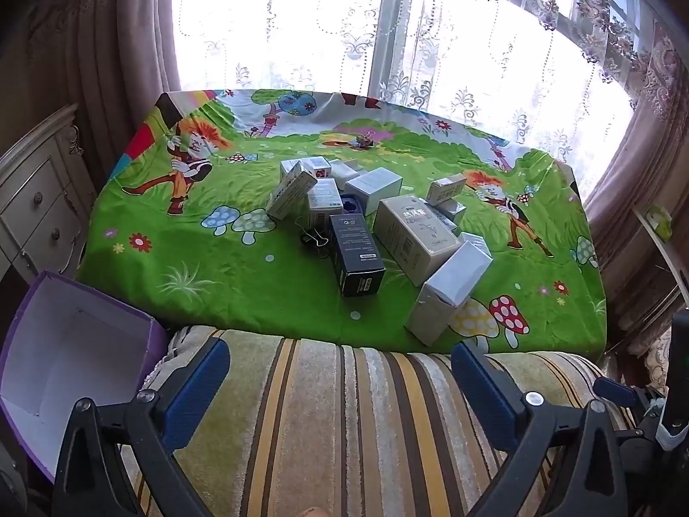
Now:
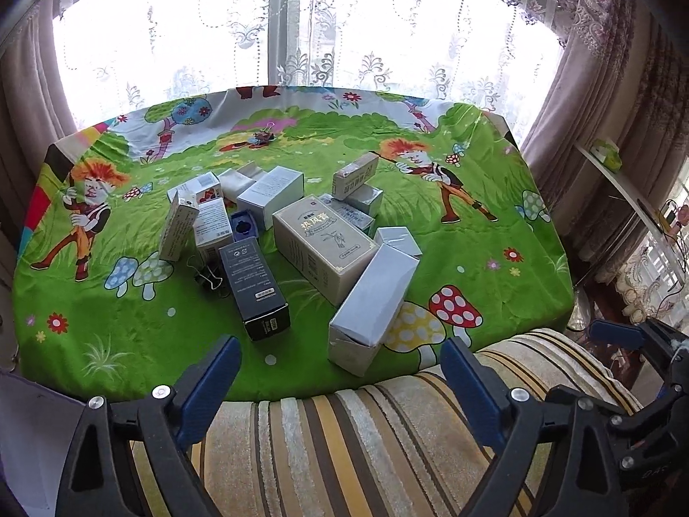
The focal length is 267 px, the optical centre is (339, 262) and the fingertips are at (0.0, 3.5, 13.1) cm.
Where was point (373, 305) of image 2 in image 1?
[458, 281]
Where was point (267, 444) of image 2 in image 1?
[352, 371]
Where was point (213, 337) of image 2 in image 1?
[308, 286]
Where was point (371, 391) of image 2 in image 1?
[439, 357]
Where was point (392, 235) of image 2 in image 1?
[472, 241]
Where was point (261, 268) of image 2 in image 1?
[366, 237]
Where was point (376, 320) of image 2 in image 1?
[458, 292]
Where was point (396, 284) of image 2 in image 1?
[474, 272]
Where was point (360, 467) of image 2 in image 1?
[430, 402]
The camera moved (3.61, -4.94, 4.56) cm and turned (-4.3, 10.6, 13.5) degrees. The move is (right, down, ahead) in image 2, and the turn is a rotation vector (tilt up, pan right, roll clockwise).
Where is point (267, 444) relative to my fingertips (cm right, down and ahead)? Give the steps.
Match in image 1: (352, 371)
Lens distortion: too large to triangulate
Depth ≈ 12.9 cm
Right of the camera ≈ -4.3 cm
Down from the camera ≈ 11.0 cm
Offset = (right, down, depth) − fingertips = (-4.3, 11.0, 12.9) − (0.0, 3.5, 13.1) = (-4.3, 7.5, -0.2) cm
Is that point where the fingertips would close? no
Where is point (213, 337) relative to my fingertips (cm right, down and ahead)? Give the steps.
Match in image 1: (308, 286)
Lens distortion: too large to triangulate
Depth ≈ 21.4 cm
Right of the camera ≈ -11.3 cm
Down from the camera ≈ 6.7 cm
Offset = (right, down, depth) − fingertips = (-11.3, 6.7, 21.4) − (0.0, 3.5, 13.1) = (-11.3, 3.2, 8.3) cm
Is that point where the fingertips would close? no
